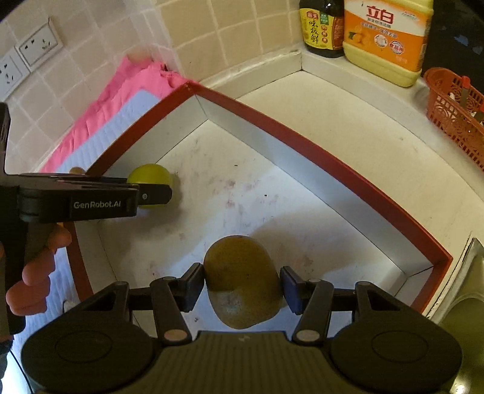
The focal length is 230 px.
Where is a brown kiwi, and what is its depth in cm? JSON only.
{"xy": [242, 282], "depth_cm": 12.1}
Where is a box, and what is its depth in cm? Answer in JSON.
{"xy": [302, 145], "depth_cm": 15.8}
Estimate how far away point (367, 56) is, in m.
0.265
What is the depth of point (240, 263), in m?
0.126
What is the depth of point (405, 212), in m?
0.112
